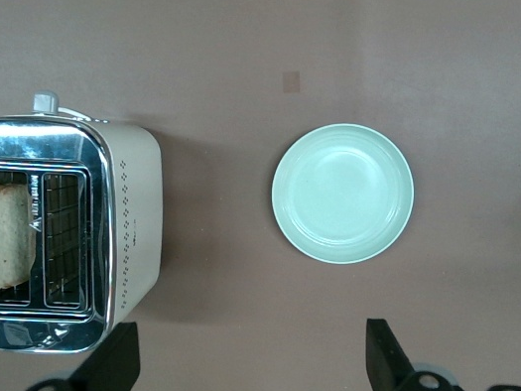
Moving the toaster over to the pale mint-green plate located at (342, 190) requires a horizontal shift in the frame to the right.
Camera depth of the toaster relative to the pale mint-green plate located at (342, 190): closer.
